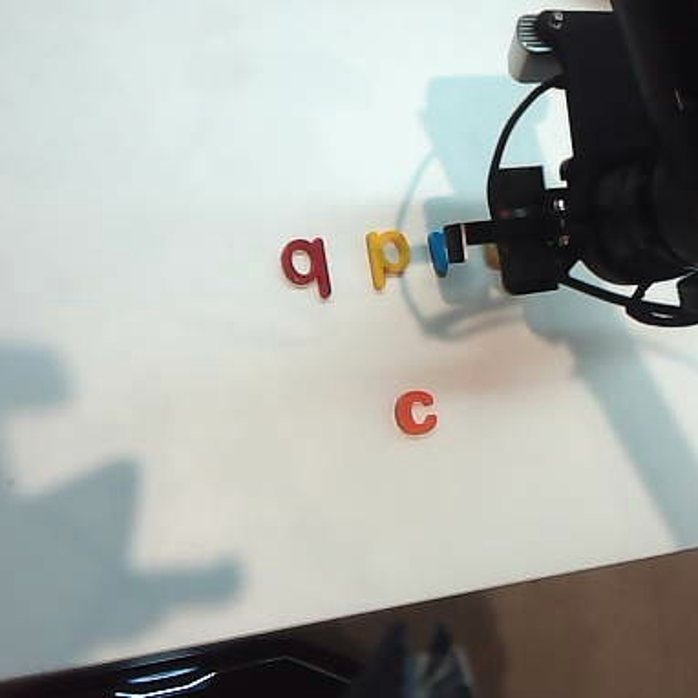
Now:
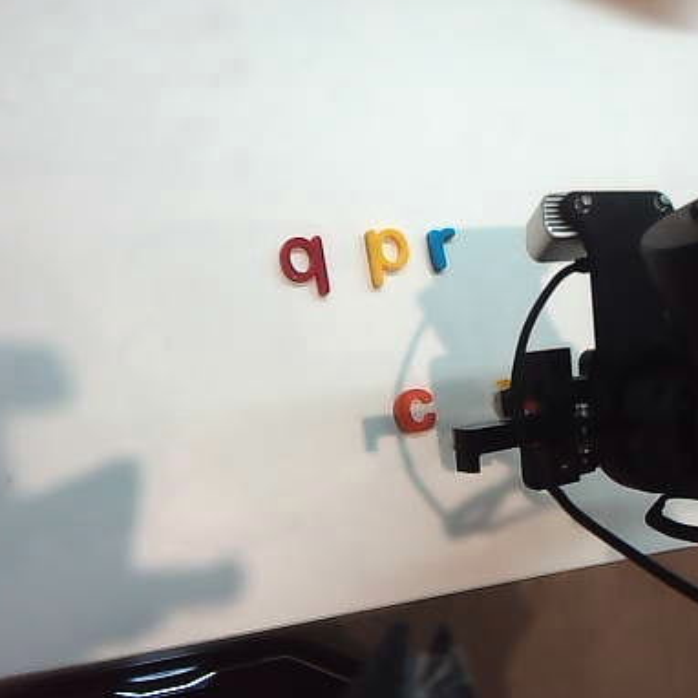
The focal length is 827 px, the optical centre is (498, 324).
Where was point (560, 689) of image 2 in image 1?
[559, 690]
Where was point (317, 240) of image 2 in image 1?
[318, 242]
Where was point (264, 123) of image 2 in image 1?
[264, 123]
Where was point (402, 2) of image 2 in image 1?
[403, 3]
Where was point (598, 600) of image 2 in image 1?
[598, 601]
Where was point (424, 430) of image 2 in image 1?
[426, 431]
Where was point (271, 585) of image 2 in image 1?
[273, 586]
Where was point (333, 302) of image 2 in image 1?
[335, 304]
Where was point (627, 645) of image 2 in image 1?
[627, 647]
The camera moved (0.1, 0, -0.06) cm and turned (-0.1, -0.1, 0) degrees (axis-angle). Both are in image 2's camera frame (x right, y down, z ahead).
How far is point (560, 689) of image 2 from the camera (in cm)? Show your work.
Same point in image 1: (559, 690)
Lens distortion: small
With the camera's turn undone = (559, 690) rotated by (0.1, 0.1, 0) degrees = (560, 688)
Shift in y = 688 − 689 = -1 px, too small to triangulate
Depth ≈ 126.2 cm
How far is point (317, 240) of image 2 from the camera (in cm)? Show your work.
Same point in image 1: (318, 242)
Lens distortion: small
With the camera's turn undone = (318, 242) rotated by (0.1, 0.1, 0) degrees = (319, 241)
Shift in x = 319 − 317 = 2 px, too small to triangulate
Depth ≈ 44.4 cm
